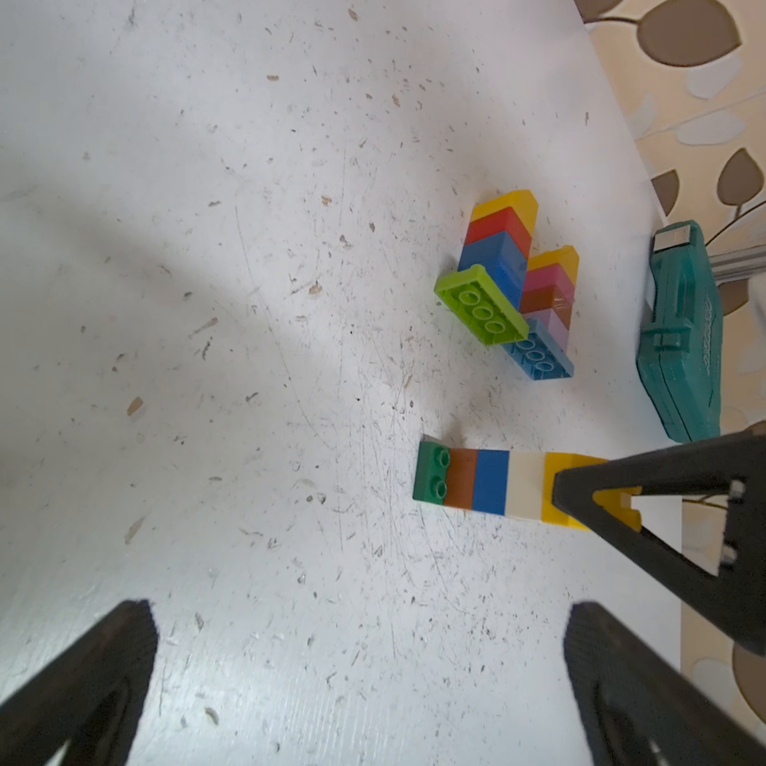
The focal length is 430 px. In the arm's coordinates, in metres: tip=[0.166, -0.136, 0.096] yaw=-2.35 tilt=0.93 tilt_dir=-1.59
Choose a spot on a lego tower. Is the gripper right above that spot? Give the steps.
Lego tower: at (492, 487)
Where the gripper would land: (194, 550)
Gap right in the picture ≈ 0.141 m
Gap up in the picture ≈ 0.014 m
Picture right, in the arm's axes = (cos(yaw), sin(yaw)) = (cos(-2.35), sin(-2.35)) = (-0.703, -0.711)
Picture up, in the arm's axes = (-sin(yaw), cos(yaw)) = (0.711, -0.703)
Move = gap right × picture right + gap up × picture up = 0.141 × (-0.703, -0.711) + 0.014 × (0.711, -0.703) = (-0.089, -0.110) m
Goal = tip + move = (0.166, -0.136) + (-0.089, -0.110) = (0.077, -0.246) m
Distance to move = √((-0.089)² + (-0.110)²) = 0.141 m
Lined up (within 0.02 m)? 0.141 ≥ 0.02, so no
